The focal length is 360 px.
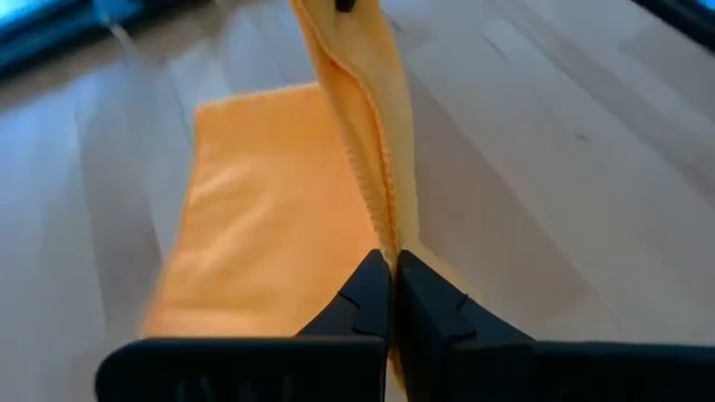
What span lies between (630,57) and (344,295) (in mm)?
313

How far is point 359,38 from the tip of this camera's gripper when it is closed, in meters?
0.118

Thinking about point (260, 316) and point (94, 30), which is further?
point (94, 30)

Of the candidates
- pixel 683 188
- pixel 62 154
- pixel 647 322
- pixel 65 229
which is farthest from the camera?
pixel 62 154

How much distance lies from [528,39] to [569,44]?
3.0 centimetres

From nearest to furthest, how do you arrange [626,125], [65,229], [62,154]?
[626,125] → [65,229] → [62,154]

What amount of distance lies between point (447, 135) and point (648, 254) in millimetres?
143

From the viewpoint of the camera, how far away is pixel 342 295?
0.074 m

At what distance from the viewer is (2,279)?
26.9cm

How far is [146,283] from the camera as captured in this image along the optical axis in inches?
9.85

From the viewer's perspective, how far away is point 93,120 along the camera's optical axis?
32.7cm

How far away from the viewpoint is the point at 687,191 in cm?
22.2

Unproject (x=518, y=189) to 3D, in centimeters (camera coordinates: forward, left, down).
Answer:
(23.9, -10.5, -1.0)

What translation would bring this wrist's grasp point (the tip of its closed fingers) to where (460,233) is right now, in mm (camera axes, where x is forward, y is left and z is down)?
(123, -54, 0)

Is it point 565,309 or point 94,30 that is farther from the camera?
point 94,30

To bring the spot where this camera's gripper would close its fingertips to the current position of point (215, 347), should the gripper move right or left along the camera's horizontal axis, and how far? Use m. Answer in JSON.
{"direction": "left", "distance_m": 0.024}

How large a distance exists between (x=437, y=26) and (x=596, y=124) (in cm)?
15.2

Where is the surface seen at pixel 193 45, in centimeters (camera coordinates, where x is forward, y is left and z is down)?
(35.0, 16.3, -15.5)

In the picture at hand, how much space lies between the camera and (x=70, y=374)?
23.1 centimetres

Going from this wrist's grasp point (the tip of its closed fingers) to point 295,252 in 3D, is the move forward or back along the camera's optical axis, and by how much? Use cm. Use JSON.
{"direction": "forward", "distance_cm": 12.8}

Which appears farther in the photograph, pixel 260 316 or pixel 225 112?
pixel 225 112

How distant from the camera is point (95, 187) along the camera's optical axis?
11.56 inches

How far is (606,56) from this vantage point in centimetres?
27.3

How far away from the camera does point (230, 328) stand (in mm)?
222

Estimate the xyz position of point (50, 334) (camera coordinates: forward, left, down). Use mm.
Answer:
(245, 212, 89)

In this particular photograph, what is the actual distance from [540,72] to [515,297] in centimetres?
17.6

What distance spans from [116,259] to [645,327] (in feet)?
1.119
